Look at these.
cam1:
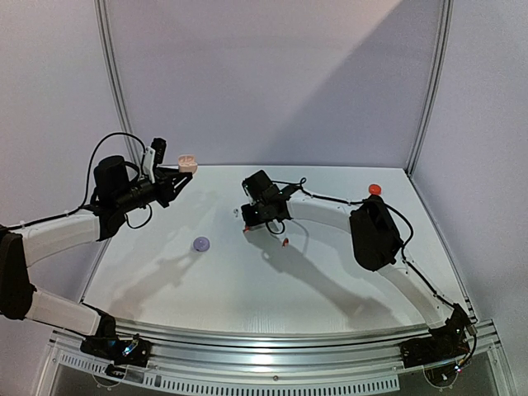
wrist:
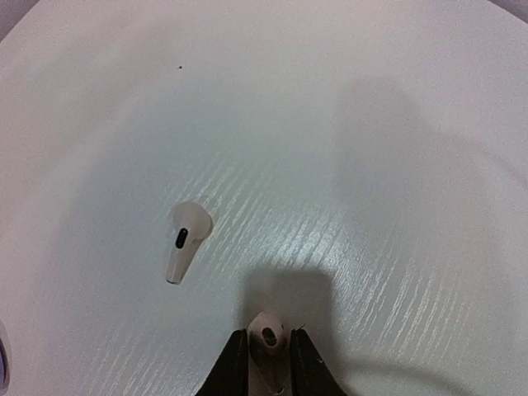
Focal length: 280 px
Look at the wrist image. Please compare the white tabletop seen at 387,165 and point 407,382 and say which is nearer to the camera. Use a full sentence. Between the white tabletop seen at 387,165 and point 407,382, the one that comes first in depth is point 407,382.
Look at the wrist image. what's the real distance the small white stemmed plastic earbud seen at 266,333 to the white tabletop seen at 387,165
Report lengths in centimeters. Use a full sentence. The Euclidean distance from the small white stemmed plastic earbud seen at 266,333 to the white tabletop seen at 387,165 measures 8 centimeters.
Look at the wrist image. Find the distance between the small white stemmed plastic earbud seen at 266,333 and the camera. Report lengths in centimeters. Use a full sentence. The camera sees the small white stemmed plastic earbud seen at 266,333 at a depth of 9 centimeters.
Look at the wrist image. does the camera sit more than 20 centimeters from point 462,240 No
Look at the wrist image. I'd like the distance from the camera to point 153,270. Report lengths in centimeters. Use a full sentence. The range from the camera to point 153,270 is 11 centimeters.
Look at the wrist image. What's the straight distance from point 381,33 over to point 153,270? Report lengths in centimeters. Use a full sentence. Point 153,270 lies at a distance from point 381,33 of about 18 centimeters.
